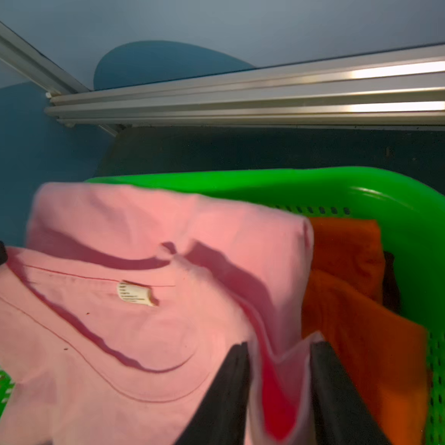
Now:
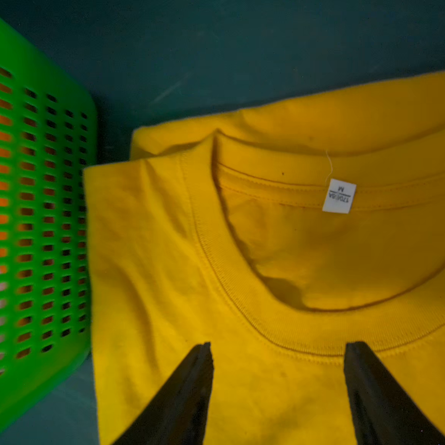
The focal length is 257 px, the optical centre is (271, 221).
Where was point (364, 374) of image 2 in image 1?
on the gripper
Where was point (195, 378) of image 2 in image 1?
on the gripper
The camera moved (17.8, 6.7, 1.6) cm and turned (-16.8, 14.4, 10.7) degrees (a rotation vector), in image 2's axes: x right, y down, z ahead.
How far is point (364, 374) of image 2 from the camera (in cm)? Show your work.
Match in image 1: it moves with the camera, so can't triangulate
Estimated depth ≈ 8.1 cm
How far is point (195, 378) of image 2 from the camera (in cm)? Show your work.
Match in image 1: it moves with the camera, so can't triangulate
Estimated depth ≈ 7.4 cm
